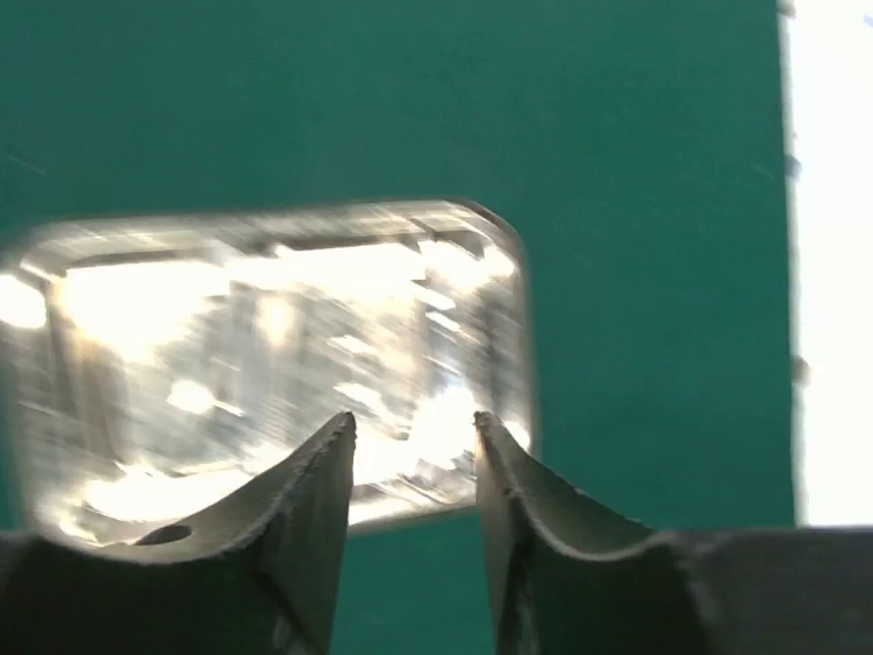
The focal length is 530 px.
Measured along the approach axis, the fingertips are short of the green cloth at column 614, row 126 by 21.3cm.
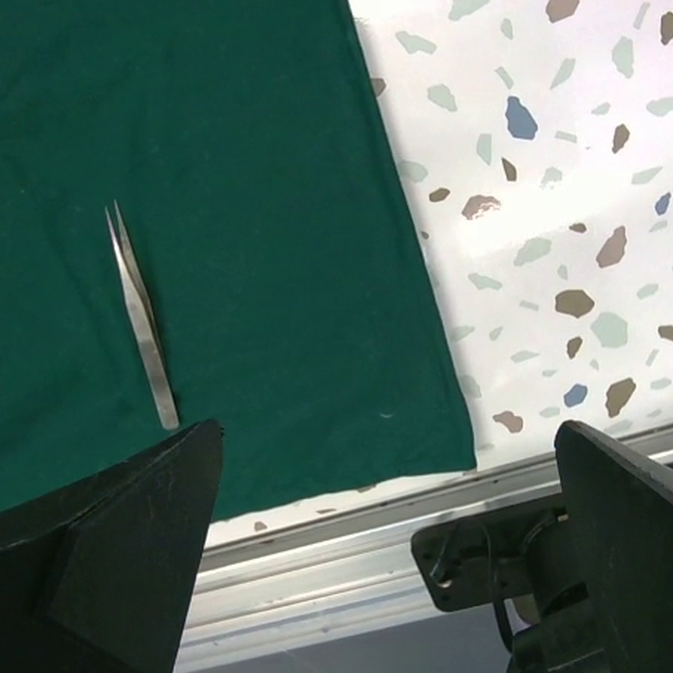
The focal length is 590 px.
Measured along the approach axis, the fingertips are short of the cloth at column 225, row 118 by 18.4cm.
